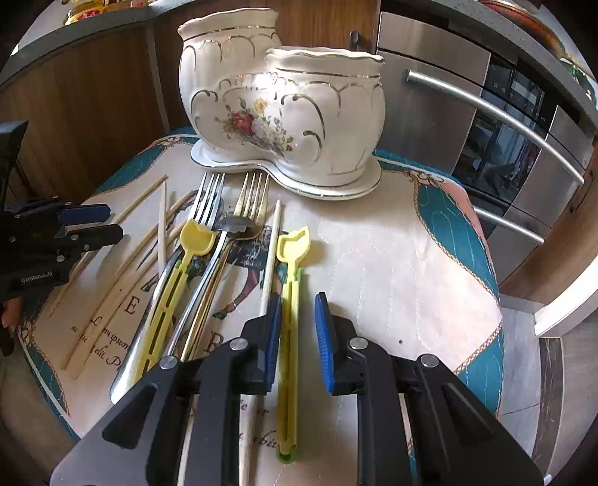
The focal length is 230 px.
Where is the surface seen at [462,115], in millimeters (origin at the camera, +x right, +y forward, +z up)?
(292, 277, 228)

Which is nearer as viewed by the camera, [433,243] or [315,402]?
[315,402]

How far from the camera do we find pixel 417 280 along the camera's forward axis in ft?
0.449

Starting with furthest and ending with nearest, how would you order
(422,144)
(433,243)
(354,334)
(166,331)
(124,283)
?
(422,144) > (433,243) > (124,283) > (166,331) > (354,334)

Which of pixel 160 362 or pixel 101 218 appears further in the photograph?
pixel 101 218

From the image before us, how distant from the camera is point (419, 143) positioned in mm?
355

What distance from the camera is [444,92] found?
23.9cm

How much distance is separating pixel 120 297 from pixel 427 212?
9.95 inches

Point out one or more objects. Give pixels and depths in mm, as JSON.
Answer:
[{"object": "cloth-covered desk", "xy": [392, 262], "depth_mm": 146}]

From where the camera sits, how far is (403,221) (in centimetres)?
17.0

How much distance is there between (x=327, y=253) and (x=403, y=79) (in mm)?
343

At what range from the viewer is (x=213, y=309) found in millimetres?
124

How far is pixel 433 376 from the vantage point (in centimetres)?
5.5

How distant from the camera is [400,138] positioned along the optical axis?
363 mm

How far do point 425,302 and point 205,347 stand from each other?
13.3 centimetres

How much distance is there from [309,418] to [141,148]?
57.8 centimetres

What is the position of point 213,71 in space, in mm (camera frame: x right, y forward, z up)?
(-57, 118, 120)

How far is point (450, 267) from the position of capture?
0.469 feet
